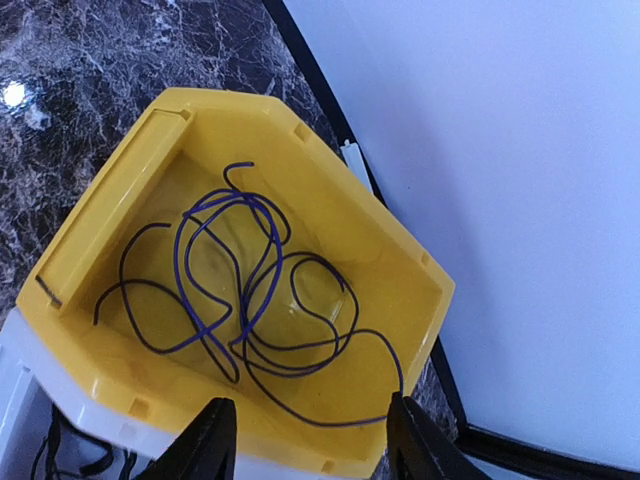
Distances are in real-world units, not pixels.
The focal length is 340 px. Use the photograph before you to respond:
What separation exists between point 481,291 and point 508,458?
0.836 ft

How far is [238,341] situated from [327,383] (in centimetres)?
6.0

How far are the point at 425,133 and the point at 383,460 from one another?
0.911 feet

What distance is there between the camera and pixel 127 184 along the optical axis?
4.78 inches

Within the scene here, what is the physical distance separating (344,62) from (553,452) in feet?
1.531

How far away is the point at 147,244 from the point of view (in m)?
0.164

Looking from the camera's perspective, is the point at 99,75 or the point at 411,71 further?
the point at 411,71

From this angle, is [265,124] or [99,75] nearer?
[265,124]

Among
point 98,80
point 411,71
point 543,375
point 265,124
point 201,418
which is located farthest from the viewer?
point 543,375

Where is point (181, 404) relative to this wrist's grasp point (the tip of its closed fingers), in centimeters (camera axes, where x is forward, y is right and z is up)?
(0.8, -4.4, -0.3)

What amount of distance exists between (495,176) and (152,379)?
223 mm

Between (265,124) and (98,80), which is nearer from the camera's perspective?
(265,124)

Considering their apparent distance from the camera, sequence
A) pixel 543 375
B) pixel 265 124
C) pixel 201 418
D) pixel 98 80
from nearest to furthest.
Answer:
pixel 201 418 < pixel 265 124 < pixel 98 80 < pixel 543 375

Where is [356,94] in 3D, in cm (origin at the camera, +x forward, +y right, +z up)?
(24.6, 3.5, 11.2)

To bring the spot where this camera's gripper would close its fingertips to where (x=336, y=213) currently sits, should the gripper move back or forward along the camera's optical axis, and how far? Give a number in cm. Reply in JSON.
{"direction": "forward", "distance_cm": 6.5}

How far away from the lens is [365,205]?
145 mm

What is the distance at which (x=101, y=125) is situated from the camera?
0.151 m

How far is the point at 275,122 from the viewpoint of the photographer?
122 mm

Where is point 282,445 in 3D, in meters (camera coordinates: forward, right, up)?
(0.120, -0.011, -0.082)

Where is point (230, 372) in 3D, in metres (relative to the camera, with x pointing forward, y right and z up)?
(0.184, -0.046, -0.076)

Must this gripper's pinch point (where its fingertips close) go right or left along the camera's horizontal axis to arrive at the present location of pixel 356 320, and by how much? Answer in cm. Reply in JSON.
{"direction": "right", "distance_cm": 2.9}

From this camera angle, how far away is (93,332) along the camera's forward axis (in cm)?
12.0

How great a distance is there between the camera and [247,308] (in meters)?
0.193

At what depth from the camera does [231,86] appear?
0.193 meters

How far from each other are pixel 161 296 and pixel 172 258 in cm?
2.1

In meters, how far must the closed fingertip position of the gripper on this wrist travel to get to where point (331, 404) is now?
0.101

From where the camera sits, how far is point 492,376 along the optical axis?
0.304 m
